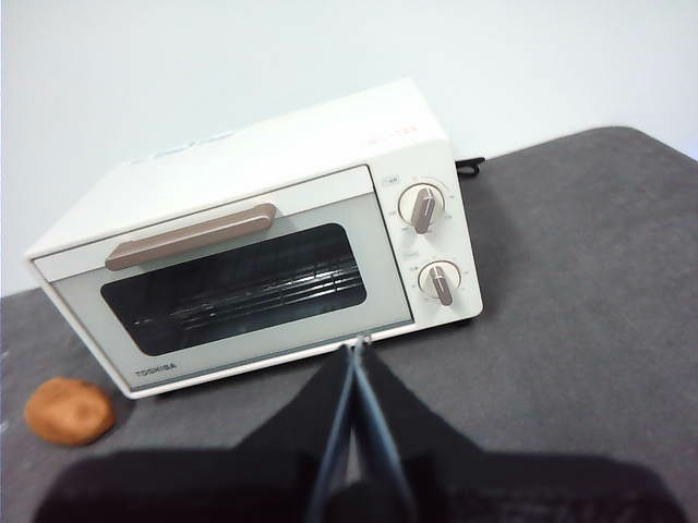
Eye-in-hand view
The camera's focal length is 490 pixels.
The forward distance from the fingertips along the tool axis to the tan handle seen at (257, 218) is twenty-four centimetres.
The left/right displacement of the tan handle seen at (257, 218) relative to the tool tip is seven centimetres left.
